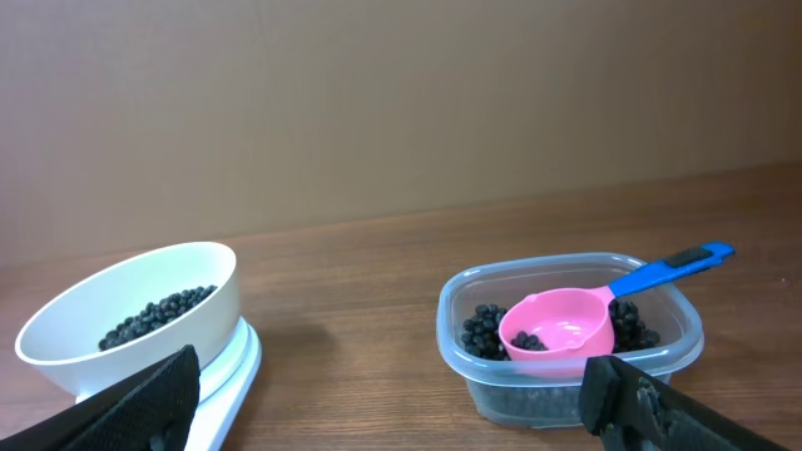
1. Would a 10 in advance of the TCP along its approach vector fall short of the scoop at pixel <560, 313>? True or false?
False
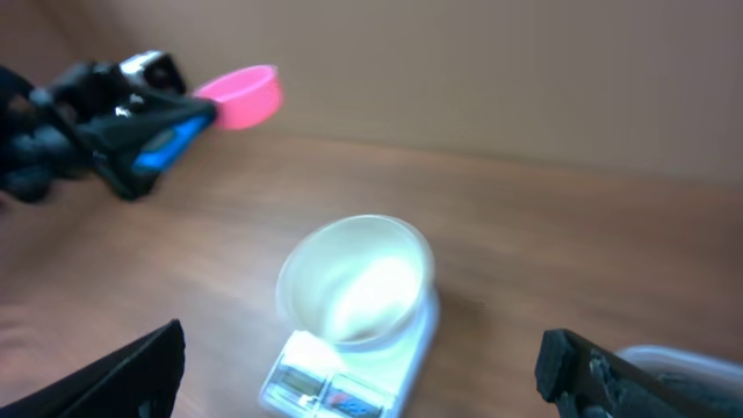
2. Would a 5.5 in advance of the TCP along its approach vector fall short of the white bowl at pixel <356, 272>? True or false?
True
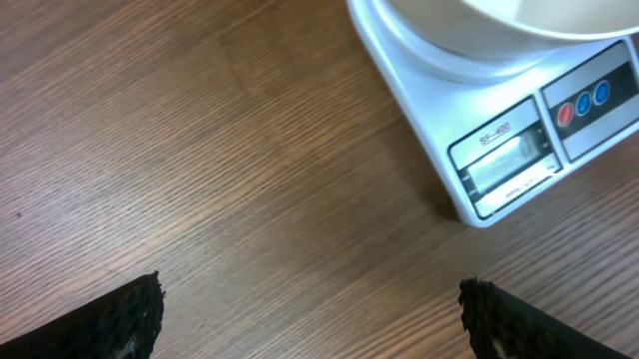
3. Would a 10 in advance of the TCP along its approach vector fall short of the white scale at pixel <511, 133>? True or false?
False
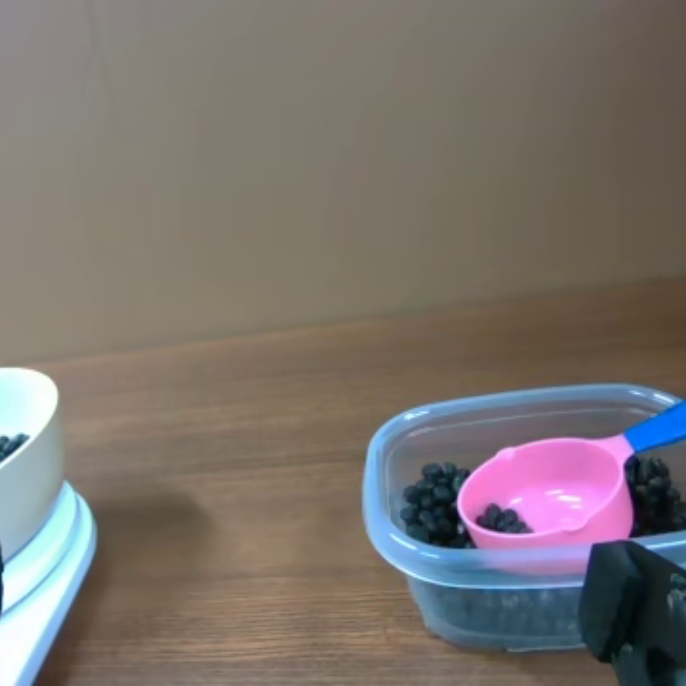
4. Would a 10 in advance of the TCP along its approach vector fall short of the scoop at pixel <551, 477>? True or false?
False
